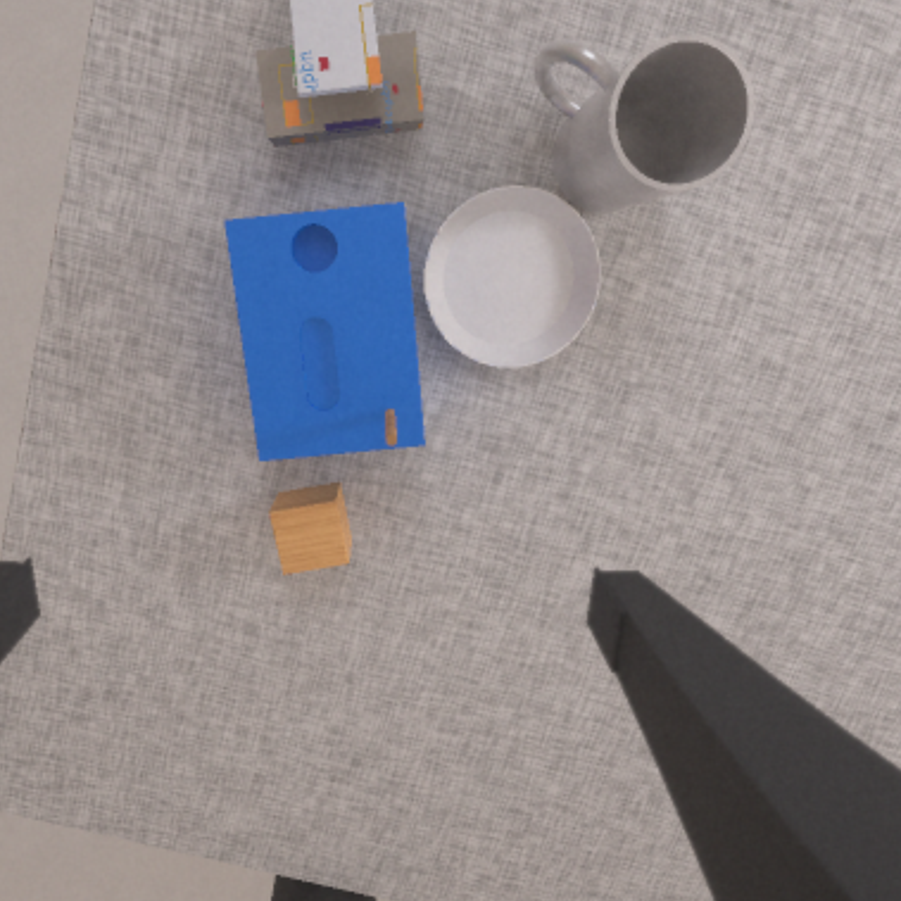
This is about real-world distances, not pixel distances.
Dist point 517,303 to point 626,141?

about 0.115 m

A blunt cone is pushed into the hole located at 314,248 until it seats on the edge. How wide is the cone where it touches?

about 0.025 m

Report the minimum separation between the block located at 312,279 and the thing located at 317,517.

about 0.035 m

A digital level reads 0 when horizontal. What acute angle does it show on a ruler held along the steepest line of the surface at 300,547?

about 0 degrees

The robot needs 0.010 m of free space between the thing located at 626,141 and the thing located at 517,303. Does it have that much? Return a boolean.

false

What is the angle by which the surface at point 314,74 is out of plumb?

about 63 degrees

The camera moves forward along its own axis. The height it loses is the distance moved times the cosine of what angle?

about 15 degrees

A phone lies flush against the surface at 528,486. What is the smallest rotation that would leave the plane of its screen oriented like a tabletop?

about 0 degrees

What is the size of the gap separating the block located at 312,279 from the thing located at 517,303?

about 0.010 m

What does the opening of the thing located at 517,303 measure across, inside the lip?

about 0.107 m

